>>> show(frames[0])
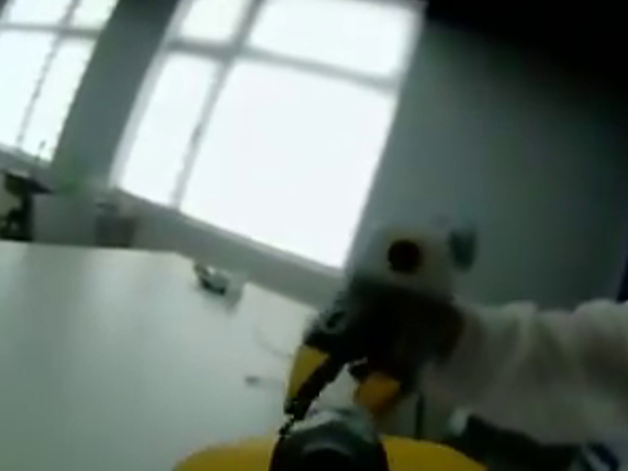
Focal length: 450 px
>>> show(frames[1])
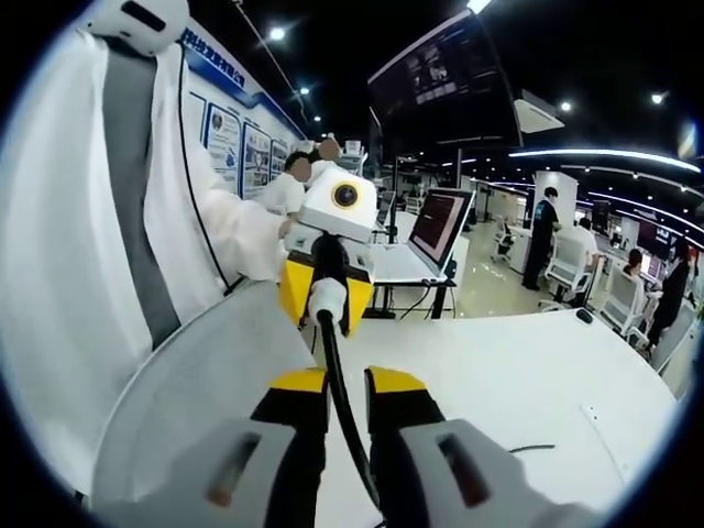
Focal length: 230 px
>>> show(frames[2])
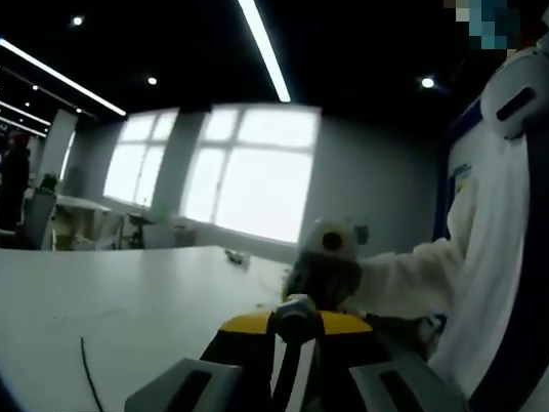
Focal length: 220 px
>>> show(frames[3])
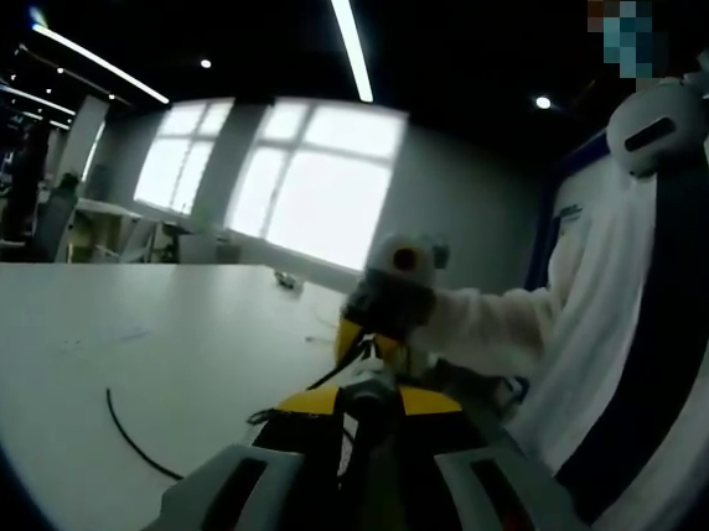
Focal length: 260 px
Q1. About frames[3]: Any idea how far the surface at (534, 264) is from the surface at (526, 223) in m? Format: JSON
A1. {"estimate_m": 0.44}

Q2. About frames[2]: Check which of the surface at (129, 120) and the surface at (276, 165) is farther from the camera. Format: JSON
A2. {"estimate": "surface at (129, 120)"}

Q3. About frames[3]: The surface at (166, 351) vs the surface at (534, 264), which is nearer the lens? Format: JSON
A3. {"estimate": "surface at (166, 351)"}

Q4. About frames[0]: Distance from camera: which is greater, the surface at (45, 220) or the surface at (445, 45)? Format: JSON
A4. {"estimate": "surface at (445, 45)"}

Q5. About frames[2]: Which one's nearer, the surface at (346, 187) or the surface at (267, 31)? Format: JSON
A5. {"estimate": "surface at (267, 31)"}

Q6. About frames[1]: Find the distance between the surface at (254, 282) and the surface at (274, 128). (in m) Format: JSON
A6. {"estimate_m": 3.39}

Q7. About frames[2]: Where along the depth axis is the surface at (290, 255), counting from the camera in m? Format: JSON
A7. {"estimate_m": 2.44}

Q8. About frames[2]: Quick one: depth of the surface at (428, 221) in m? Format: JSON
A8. {"estimate_m": 2.05}

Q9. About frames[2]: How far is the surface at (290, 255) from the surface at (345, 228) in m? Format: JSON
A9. {"estimate_m": 2.25}

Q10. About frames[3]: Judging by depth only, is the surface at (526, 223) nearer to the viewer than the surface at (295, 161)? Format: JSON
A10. {"estimate": true}

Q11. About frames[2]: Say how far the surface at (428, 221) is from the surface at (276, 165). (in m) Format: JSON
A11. {"estimate_m": 1.96}

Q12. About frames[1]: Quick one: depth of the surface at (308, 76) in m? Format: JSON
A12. {"estimate_m": 2.41}

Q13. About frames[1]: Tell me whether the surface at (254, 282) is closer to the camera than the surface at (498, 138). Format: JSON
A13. {"estimate": true}

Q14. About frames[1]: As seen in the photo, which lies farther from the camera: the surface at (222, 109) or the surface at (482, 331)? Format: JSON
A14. {"estimate": "surface at (222, 109)"}

